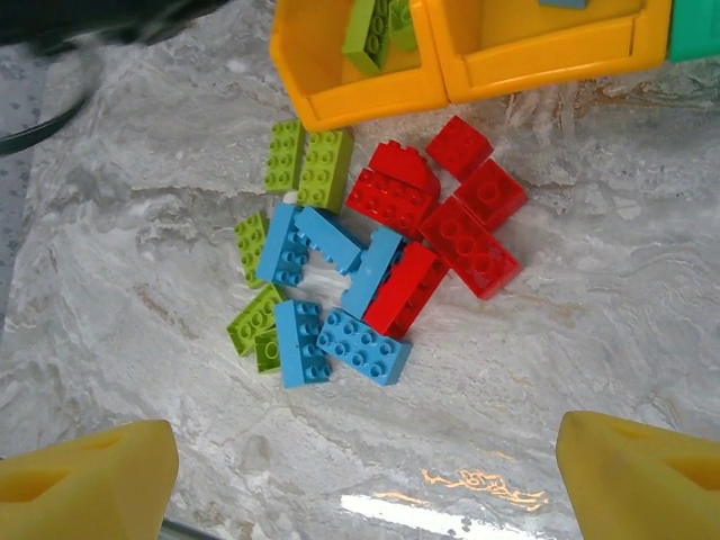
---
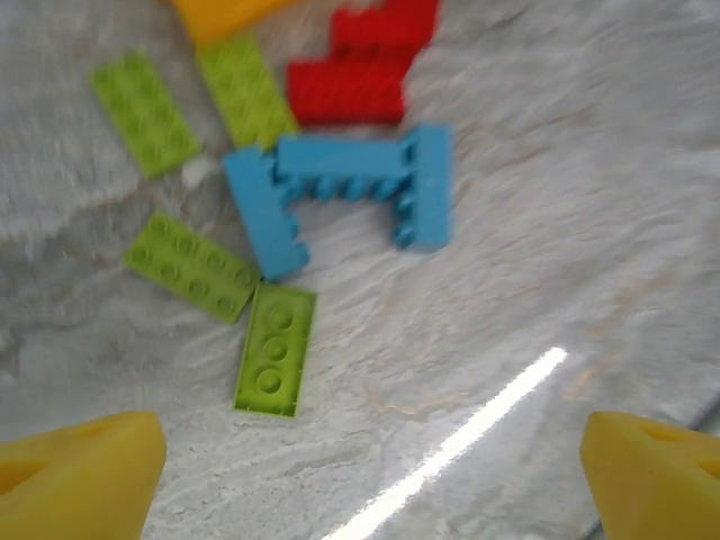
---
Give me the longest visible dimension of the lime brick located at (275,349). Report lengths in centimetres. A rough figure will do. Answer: 6 centimetres
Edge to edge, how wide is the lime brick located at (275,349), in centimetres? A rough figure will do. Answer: 3 centimetres
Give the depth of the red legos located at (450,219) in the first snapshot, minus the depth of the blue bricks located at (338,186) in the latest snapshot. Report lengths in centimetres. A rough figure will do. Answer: 5 centimetres
